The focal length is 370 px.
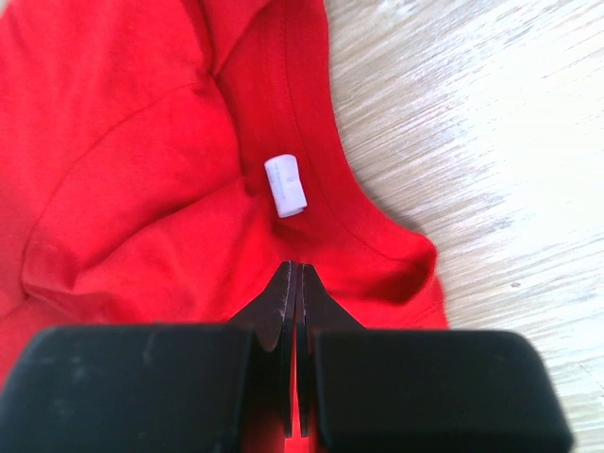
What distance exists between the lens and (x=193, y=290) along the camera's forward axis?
0.188m

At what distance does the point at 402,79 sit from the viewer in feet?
0.499

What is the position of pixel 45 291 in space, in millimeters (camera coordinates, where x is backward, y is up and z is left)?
(-231, -41, 163)

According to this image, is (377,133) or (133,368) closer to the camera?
(133,368)

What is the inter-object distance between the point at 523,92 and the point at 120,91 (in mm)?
174

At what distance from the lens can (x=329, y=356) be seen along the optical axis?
0.110ft

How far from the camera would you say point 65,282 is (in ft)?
0.717

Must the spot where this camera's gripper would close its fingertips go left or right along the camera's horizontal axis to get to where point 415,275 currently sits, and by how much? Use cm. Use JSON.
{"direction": "right", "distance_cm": 5.6}

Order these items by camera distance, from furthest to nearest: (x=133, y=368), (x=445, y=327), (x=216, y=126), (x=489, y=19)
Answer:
(x=445, y=327) → (x=216, y=126) → (x=489, y=19) → (x=133, y=368)

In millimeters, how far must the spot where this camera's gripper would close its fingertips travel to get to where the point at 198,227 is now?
56

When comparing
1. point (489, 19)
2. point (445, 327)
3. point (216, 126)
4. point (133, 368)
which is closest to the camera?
point (133, 368)

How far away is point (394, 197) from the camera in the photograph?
17.3 cm

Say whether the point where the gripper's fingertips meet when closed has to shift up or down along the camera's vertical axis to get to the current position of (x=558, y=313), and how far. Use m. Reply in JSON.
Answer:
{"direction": "down", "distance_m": 0.025}

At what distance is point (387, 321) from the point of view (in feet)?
0.606

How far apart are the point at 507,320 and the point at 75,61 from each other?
0.246 m

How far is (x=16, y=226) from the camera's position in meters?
0.217

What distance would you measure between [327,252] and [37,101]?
0.542 feet

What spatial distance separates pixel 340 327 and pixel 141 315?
0.589ft

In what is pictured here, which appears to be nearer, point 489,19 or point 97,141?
point 489,19

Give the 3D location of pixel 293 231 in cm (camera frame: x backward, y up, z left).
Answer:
(-17.9, -0.3, 0.5)

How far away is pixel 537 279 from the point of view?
17.5cm

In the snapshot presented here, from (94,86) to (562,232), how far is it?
0.224 metres

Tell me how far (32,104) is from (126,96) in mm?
59

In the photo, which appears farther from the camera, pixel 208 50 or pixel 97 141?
pixel 97 141

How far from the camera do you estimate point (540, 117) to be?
14.7cm

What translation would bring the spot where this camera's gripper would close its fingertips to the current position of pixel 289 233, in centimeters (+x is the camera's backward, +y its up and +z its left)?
(-3.0, 1.4, 0.4)

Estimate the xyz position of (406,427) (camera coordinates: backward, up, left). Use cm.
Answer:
(-3.0, -1.6, -0.8)
